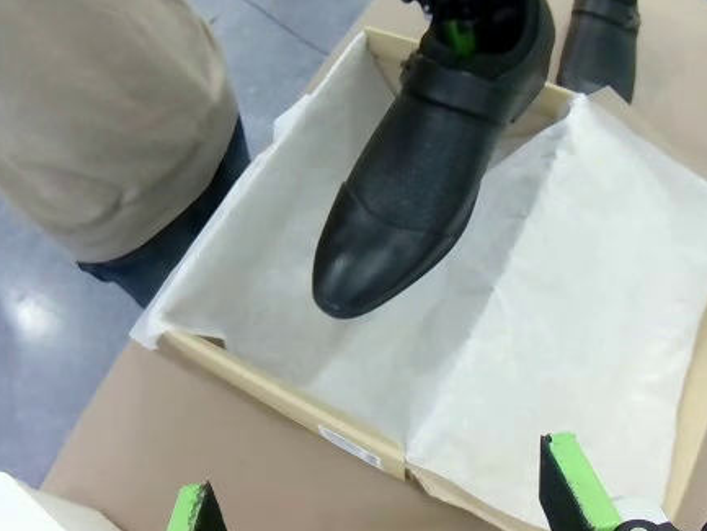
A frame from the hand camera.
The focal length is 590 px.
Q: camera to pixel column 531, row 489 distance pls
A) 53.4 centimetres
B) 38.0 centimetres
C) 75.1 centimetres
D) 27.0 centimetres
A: B) 38.0 centimetres
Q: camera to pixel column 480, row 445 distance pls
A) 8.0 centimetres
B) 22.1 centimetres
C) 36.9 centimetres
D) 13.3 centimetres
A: C) 36.9 centimetres
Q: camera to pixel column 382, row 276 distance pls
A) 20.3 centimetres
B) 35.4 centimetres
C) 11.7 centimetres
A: B) 35.4 centimetres
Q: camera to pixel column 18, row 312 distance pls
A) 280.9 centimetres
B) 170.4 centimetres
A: B) 170.4 centimetres
